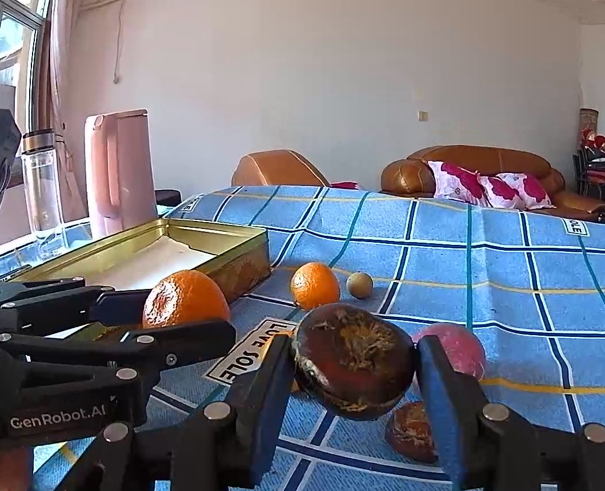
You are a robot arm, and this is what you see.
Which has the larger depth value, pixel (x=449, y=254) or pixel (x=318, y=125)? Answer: pixel (x=318, y=125)
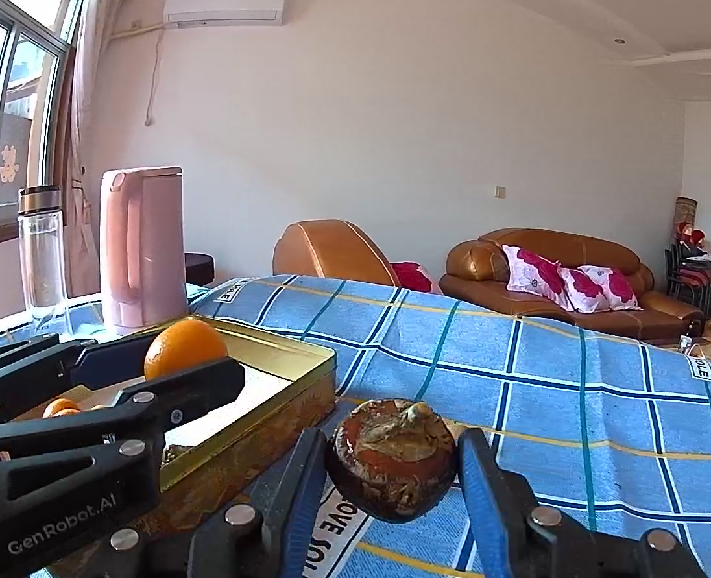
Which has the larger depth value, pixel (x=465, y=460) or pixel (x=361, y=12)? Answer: pixel (x=361, y=12)
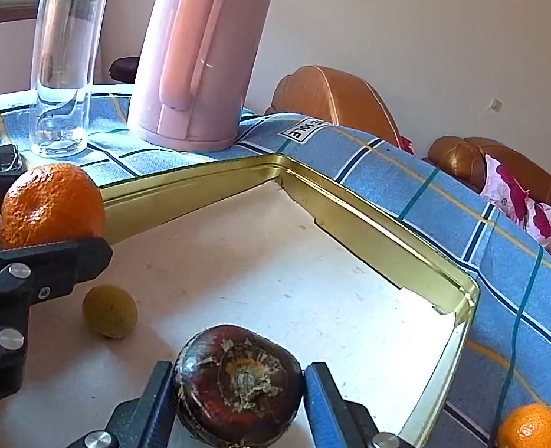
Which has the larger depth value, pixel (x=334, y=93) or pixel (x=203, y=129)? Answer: pixel (x=334, y=93)
